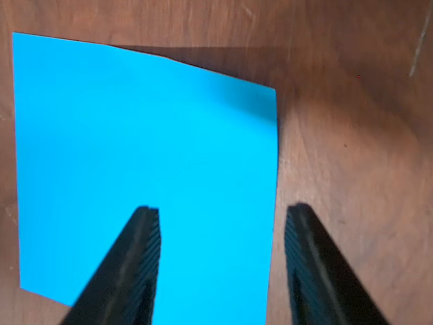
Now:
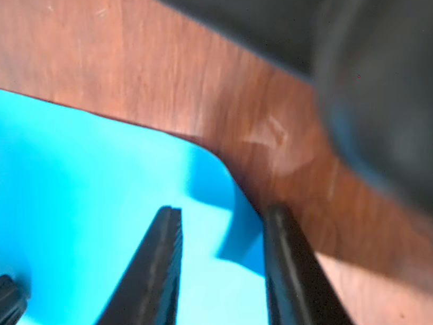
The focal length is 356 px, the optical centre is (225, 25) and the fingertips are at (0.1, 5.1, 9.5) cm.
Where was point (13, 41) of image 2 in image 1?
out of view
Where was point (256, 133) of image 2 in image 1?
[233, 21]
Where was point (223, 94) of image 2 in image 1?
out of view
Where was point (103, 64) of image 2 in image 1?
out of view
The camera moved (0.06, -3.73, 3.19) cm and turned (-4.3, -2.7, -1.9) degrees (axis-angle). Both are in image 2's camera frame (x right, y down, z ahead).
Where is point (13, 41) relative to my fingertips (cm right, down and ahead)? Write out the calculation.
Same point in image 1: out of view, so can't triangulate
Depth by eye ≈ 11.6 cm
Right of the camera = (x − centre x) × depth / focal length = (13 − 225) × 11.6 / 356 = -6.9 cm
Down from the camera = (y − centre y) × depth / focal length = (41 − 25) × 11.6 / 356 = 0.5 cm
From the fingertips = (right, down, depth) − fingertips = (-6.9, 0.5, 11.6) − (0.1, 5.1, 9.5) = (-7.0, -4.6, 2.1) cm
Between the fingers? no
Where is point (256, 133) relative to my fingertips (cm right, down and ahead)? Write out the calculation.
Same point in image 1: (233, 21)
Lens distortion: small
Corrected for the turn = (233, 21) rotated by (4.3, 2.7, 1.9) degrees = (250, -5)
Shift in y = -5 − 133 = -138 px
Pixels from centre = -5 − 25 = -30 px
Depth = (focal length × move down − pixels from centre × move ahead) / shift = (356 × (-3.73) − (-30) × 3.19) / (-138) = (-1327.88 − (-95.7)) / (-138) = -1232.18 / (-138) = 8.9 cm
Right of the camera ≈ 0.8 cm
Down from the camera ≈ 2.5 cm
From the fingertips = (right, down, depth) − fingertips = (0.8, 2.5, 8.9) − (0.1, 5.1, 9.5) = (0.7, -2.6, -0.6) cm
Between the fingers? no
